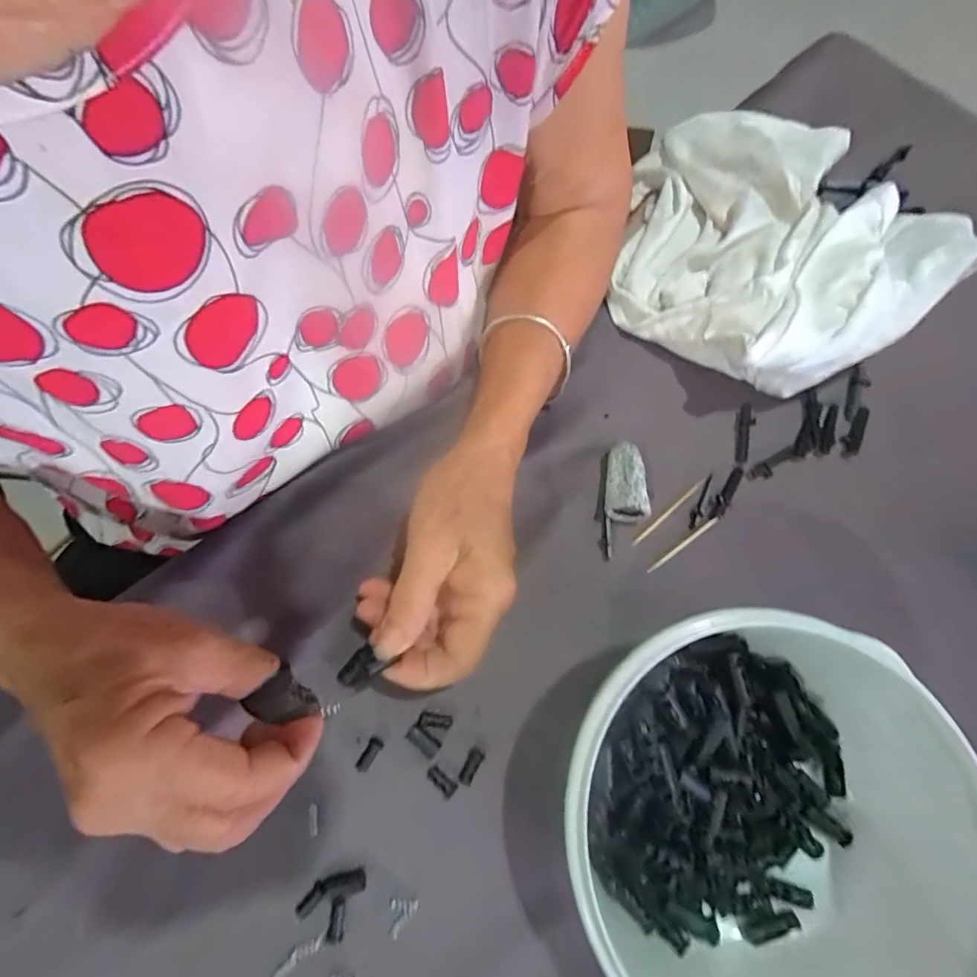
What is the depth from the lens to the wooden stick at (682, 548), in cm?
28.8
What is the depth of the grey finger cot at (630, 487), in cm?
29.0
